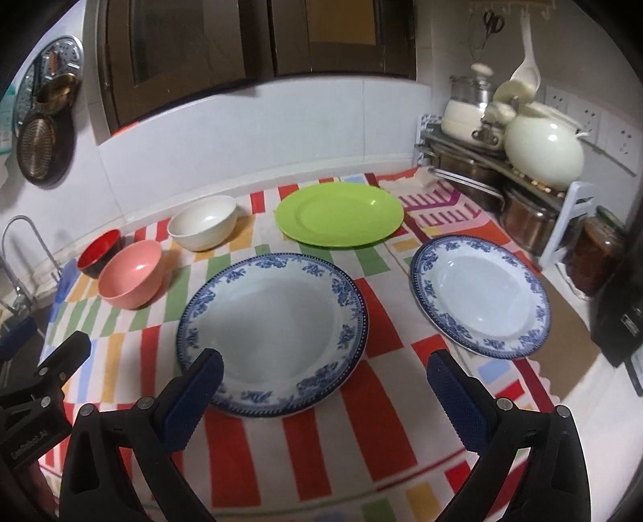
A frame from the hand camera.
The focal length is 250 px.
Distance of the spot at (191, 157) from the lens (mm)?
390 mm.
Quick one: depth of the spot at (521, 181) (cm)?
26.6 cm.
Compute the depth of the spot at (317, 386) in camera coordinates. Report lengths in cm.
19.5 cm.
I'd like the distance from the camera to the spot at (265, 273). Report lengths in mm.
307 mm.
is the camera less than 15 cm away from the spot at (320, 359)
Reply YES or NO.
NO.
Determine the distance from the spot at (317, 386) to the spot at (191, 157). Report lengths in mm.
455 mm.
